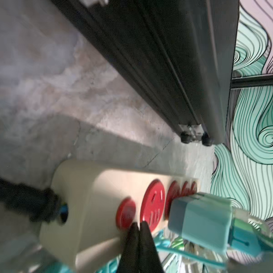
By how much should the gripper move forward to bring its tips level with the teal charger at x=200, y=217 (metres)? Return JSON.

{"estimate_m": 0.020}

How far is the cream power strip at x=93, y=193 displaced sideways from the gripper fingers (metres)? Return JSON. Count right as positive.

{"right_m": -0.020}

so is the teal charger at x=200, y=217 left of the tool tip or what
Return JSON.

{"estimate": false}

